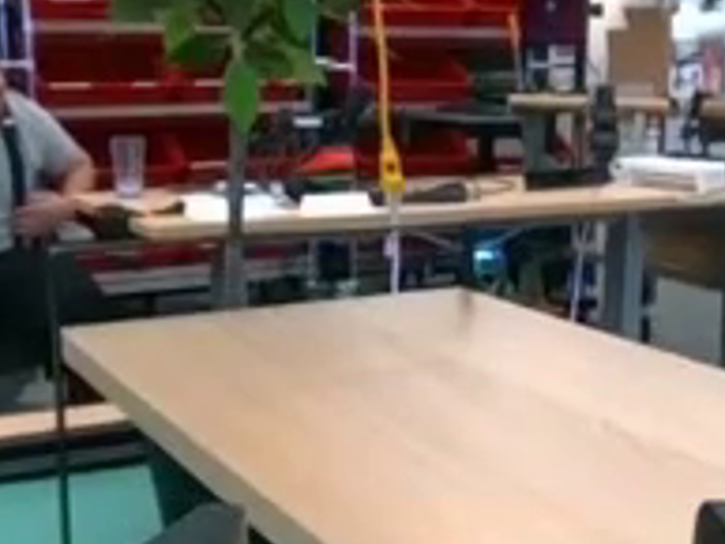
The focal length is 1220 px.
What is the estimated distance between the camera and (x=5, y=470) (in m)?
0.72

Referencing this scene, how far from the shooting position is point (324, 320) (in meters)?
0.51

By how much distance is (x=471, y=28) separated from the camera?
4102 millimetres

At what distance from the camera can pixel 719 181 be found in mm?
3217

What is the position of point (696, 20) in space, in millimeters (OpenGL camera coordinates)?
(933, 700, -3452)

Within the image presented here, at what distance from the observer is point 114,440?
771 millimetres

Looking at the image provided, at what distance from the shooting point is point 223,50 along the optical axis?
0.61 meters

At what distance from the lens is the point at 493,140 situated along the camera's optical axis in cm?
384.5

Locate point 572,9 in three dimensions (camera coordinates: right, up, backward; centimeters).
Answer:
(68.4, 85.3, -403.2)

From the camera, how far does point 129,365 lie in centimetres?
44.3

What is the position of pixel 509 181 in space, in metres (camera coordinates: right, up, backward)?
(0.369, 0.225, -3.107)

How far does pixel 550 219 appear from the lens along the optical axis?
2798mm
